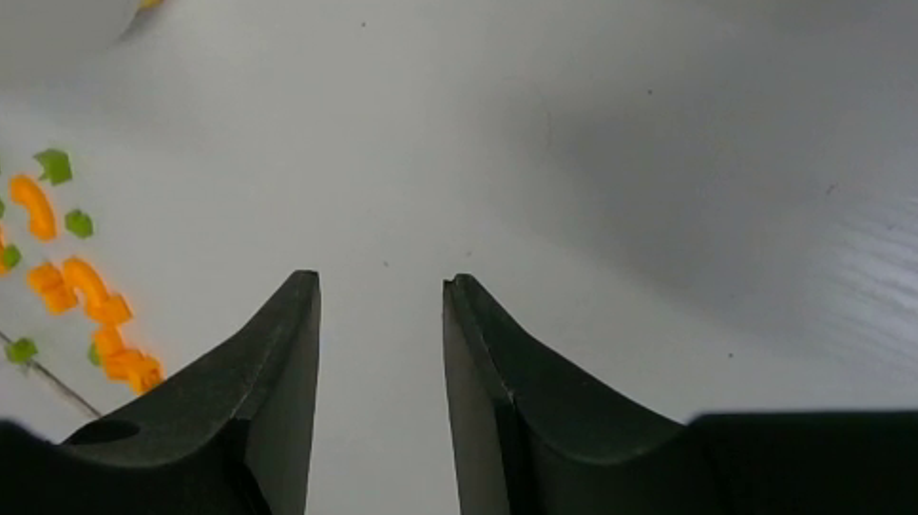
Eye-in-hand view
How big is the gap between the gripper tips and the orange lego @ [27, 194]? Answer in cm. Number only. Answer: 37.1
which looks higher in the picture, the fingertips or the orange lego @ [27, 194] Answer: the orange lego @ [27, 194]
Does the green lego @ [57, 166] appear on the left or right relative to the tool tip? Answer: left
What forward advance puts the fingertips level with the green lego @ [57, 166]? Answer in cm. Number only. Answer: 19.9
